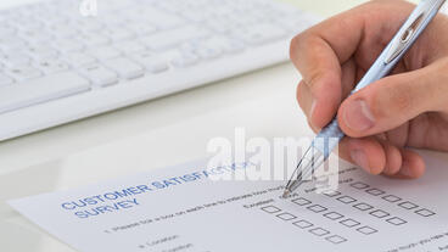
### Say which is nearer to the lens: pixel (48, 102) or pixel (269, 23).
Pixel (48, 102)

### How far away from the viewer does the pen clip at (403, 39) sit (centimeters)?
Roughly 67.5 cm

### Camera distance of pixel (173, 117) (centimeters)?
Roughly 74.6 cm

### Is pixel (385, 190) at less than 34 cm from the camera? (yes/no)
No

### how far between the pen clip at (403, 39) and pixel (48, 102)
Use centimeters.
Roughly 19.9 cm

